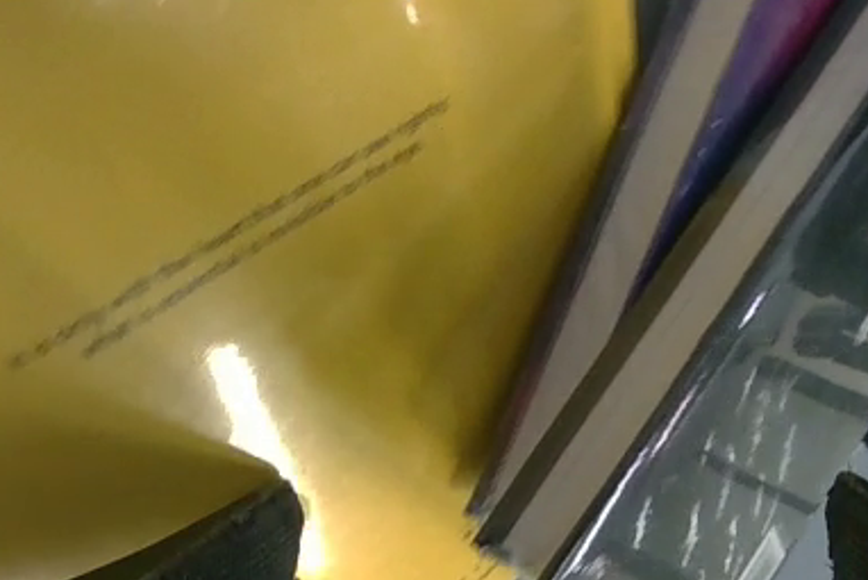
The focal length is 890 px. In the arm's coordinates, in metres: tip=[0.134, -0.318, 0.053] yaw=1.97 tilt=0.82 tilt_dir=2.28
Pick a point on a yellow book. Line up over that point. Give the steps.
Yellow book: pixel (217, 135)
Where the gripper would land: (554, 499)
Offset right in the image ~ -0.028 m
Offset up in the image ~ 0.064 m
Image right, in the arm's axes = (cos(yaw), sin(yaw)) = (cos(1.97), sin(1.97)) = (-0.389, 0.921)
Image up, in the arm's axes = (-sin(yaw), cos(yaw)) = (-0.921, -0.389)
Move = offset right * image right + offset up * image up = -0.028 * (-0.389, 0.921) + 0.064 * (-0.921, -0.389) = (-0.048, -0.051) m
New position = tip + move = (0.134, -0.318) + (-0.048, -0.051) = (0.086, -0.369) m
Distance to move = sqrt((-0.048)**2 + (-0.051)**2) = 0.070 m
Lined up before moving (within 0.02 m)? 0.070 >= 0.02, so no
